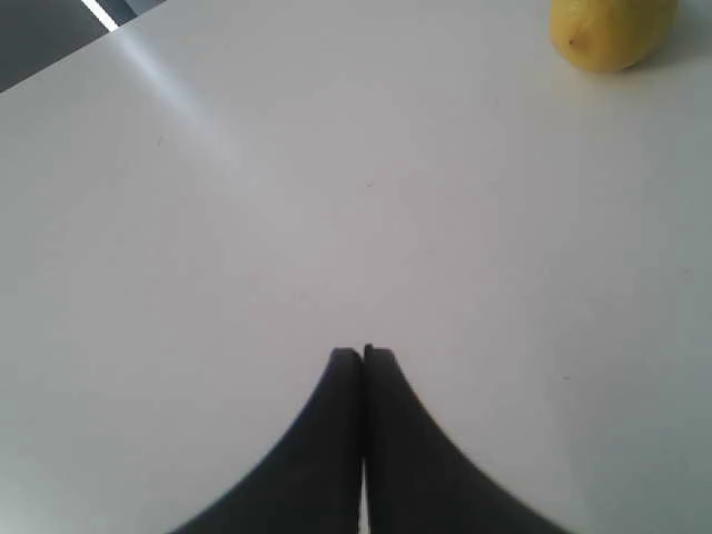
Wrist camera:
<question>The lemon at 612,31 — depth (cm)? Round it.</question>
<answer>Approximately 26 cm</answer>
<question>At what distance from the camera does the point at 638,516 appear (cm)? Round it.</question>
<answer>Approximately 17 cm</answer>
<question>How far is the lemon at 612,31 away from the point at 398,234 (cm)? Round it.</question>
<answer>Approximately 14 cm</answer>
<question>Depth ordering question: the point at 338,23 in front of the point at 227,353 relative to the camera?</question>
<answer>No</answer>
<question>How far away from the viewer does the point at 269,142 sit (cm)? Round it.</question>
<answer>Approximately 40 cm</answer>
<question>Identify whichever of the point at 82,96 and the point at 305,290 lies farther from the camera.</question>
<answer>The point at 82,96</answer>
